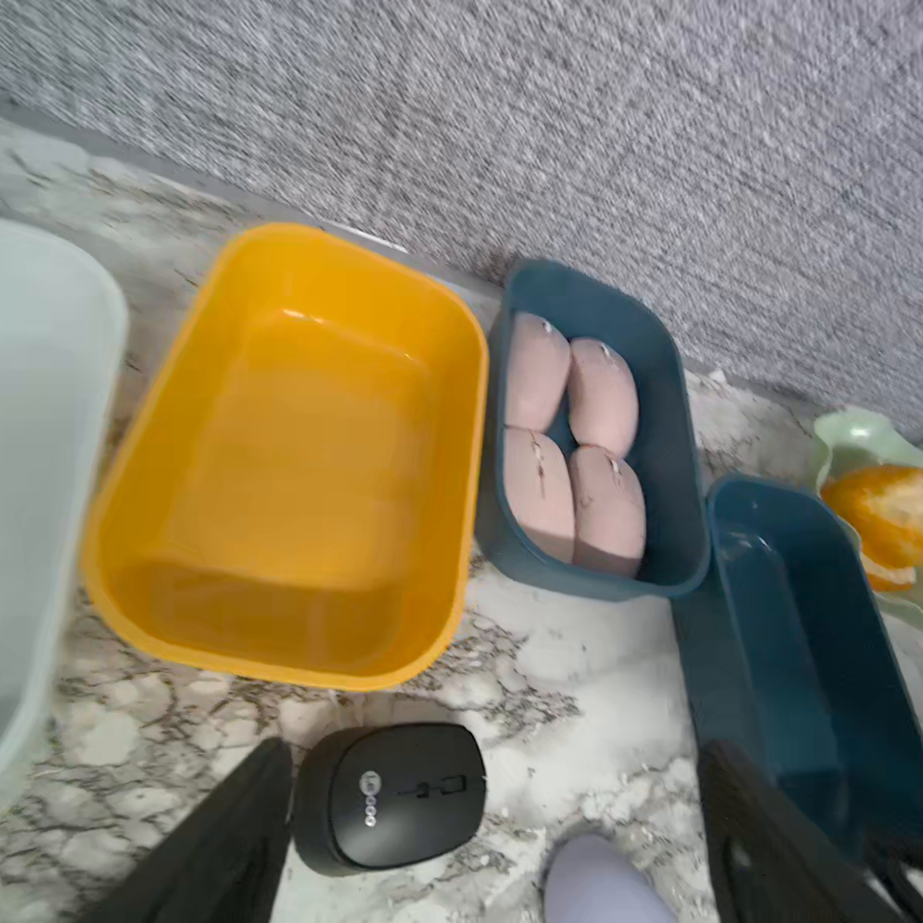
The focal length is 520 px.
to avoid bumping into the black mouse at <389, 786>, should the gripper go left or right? right
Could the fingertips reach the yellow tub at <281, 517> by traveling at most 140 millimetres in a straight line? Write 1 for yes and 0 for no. 0
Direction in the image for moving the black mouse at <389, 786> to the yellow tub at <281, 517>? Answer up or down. up
